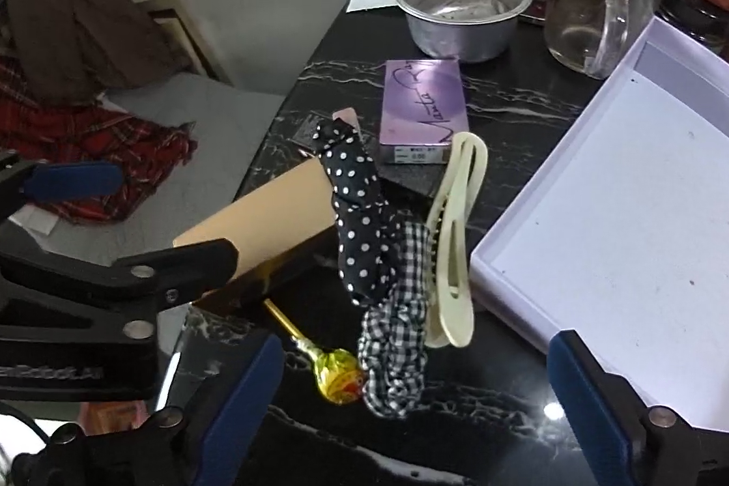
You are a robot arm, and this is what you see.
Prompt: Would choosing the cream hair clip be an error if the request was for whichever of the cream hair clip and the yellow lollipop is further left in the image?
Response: yes

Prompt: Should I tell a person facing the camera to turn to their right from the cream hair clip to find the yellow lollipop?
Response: yes

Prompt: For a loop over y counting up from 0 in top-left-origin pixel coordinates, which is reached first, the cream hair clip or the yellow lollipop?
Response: the cream hair clip

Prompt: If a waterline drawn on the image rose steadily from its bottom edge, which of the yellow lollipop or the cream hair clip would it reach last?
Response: the cream hair clip

